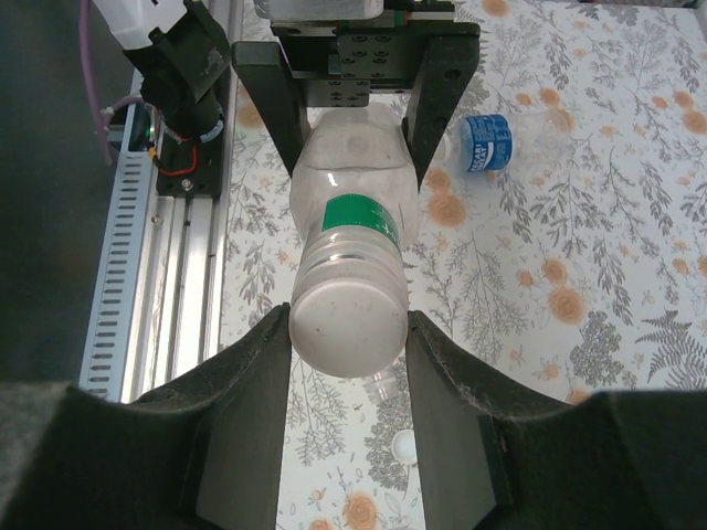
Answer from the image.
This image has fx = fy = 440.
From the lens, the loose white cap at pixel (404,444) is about 16.5 inches away.
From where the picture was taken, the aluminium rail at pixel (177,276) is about 18.1 inches away.
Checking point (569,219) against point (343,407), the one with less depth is point (343,407).
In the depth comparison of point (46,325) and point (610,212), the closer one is point (46,325).
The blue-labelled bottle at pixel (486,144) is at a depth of 19.1 inches.
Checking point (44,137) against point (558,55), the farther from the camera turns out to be point (558,55).
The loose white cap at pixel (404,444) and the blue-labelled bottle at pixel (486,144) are 13.1 inches apart.
